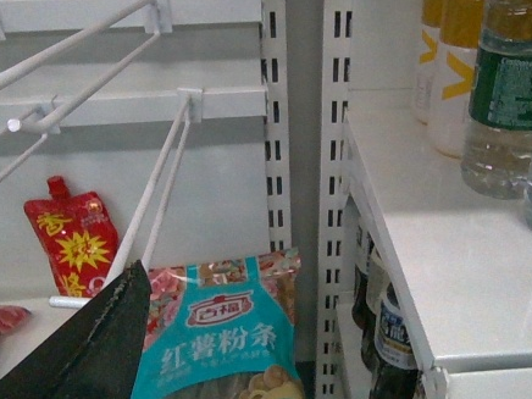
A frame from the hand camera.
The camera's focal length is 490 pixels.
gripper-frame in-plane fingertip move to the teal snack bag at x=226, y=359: left 86 mm, then down 342 mm
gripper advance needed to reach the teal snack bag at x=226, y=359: 255 mm
